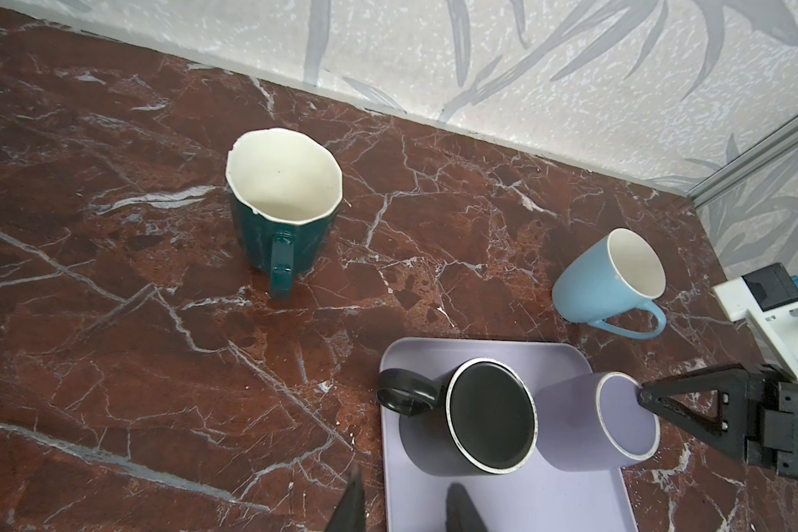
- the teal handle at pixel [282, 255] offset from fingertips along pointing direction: 7.2 inches.
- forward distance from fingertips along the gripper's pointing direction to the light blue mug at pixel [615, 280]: 11.4 inches.
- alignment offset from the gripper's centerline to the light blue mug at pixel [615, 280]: Right 8.9 inches and down 2.6 inches.
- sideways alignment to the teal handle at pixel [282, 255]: Left 3.5 inches.
